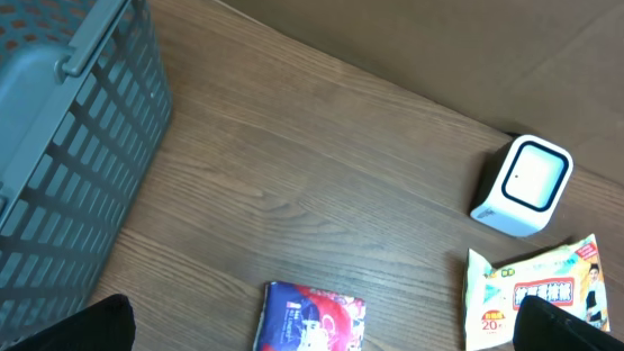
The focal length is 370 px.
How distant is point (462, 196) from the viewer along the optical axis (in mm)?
554

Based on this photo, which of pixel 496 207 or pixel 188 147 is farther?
pixel 188 147

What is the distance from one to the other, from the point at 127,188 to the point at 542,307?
0.457 m

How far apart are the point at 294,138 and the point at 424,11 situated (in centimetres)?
24.5

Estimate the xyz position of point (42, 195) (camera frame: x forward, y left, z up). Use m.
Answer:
(0.279, 0.206, -0.015)

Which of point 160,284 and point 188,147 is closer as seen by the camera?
point 160,284

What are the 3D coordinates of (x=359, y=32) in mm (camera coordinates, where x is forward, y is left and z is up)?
(543, -70, 211)

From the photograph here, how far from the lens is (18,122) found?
49.9cm

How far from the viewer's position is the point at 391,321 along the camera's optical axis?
1.598ft

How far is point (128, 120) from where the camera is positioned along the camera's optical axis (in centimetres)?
38.3

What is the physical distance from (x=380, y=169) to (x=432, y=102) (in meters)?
0.151

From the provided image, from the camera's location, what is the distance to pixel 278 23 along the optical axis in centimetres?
59.9

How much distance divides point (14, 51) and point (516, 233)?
75.7cm

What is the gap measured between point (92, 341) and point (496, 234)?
57.0 cm

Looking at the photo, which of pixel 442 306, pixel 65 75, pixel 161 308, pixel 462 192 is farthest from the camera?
pixel 462 192

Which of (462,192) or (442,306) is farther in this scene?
(462,192)

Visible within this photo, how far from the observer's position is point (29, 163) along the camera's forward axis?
23.9 cm

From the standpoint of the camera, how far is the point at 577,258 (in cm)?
51.2

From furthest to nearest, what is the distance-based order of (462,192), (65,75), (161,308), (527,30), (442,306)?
(462,192) > (442,306) > (161,308) > (527,30) > (65,75)

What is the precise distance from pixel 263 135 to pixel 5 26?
362 mm

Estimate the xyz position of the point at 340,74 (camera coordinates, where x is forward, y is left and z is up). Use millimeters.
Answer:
(596, -46, 163)

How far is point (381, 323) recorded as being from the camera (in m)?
0.485

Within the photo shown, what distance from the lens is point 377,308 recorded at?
49.1 cm
